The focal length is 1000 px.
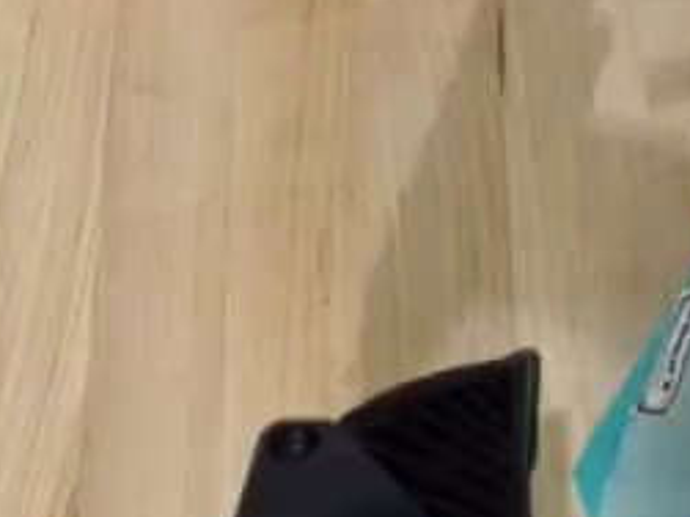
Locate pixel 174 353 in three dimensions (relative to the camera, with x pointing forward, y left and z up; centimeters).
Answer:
(32.6, 5.1, -3.0)

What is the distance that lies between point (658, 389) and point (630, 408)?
0.059 feet

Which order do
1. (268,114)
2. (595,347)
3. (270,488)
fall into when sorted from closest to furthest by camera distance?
(270,488) < (595,347) < (268,114)

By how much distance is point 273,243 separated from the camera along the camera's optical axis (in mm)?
327

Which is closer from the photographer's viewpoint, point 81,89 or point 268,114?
point 268,114

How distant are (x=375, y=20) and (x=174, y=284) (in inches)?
4.28

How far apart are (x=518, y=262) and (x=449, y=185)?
35 mm

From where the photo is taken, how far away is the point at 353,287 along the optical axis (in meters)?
0.312

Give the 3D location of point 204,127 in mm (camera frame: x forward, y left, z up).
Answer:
(352, 45, 43)

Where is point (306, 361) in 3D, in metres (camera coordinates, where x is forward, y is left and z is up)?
(0.309, 0.011, -0.031)

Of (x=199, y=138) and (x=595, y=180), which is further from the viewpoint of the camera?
(x=199, y=138)

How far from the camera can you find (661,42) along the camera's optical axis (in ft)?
0.993

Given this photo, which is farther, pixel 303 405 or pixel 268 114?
pixel 268 114

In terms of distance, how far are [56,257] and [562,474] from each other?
18.5 centimetres

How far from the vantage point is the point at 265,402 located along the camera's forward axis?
0.309 metres

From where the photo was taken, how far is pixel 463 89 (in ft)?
1.057

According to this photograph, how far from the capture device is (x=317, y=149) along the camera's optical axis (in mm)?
334

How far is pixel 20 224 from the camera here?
1.199 feet

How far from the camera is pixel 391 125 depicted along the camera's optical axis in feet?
1.073

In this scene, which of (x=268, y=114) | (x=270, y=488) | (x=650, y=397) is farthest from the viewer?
(x=268, y=114)

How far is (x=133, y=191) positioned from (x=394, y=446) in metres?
0.228

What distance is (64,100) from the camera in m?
0.378

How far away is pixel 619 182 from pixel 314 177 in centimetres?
9.8
